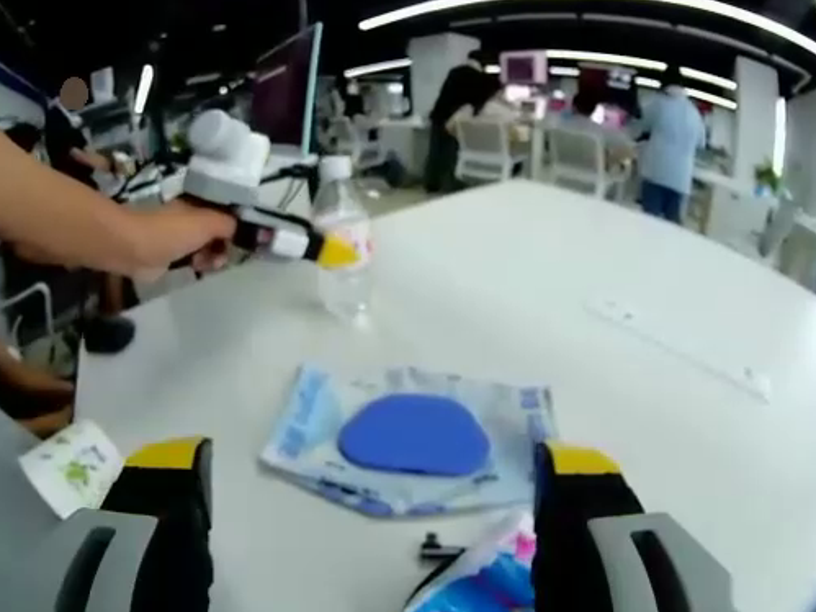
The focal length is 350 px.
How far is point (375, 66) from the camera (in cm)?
465.5
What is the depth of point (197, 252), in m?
0.29
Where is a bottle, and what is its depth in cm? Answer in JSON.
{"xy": [339, 213], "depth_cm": 34.0}
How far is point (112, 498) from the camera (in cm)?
6.0
